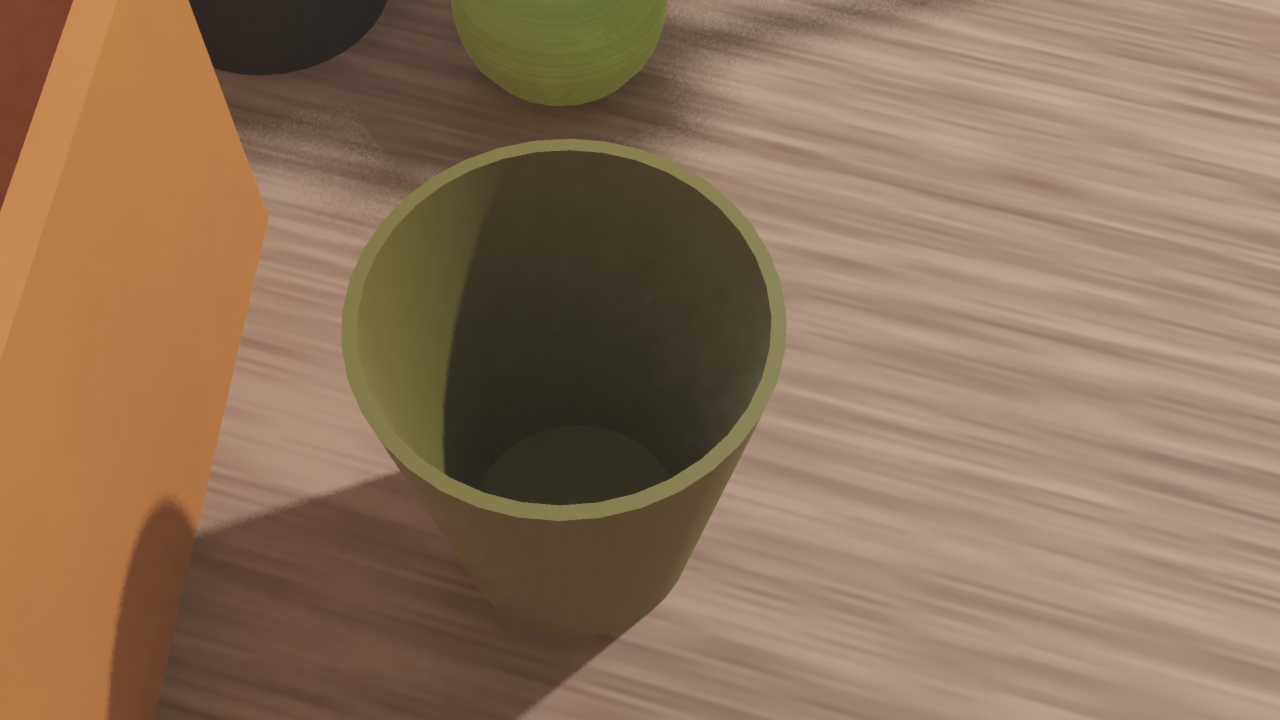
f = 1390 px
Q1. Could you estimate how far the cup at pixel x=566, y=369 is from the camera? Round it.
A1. I'd say 35 cm.

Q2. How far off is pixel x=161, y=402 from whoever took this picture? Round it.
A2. It's about 33 cm away.

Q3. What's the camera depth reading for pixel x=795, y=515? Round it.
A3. Estimated at 36 cm.

